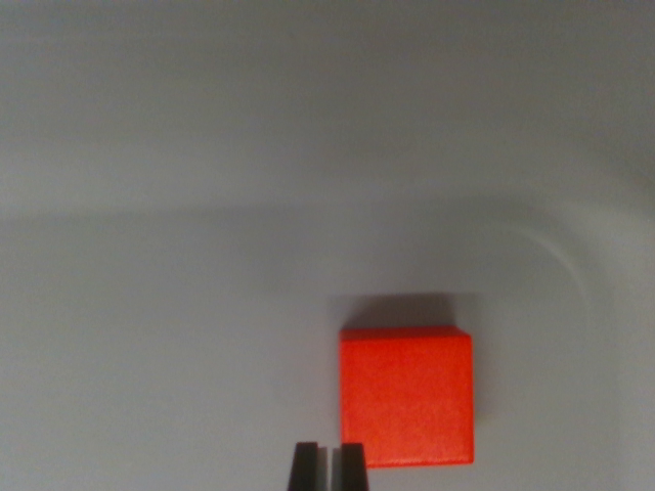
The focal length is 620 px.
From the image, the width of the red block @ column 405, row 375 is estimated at 4.5 cm.
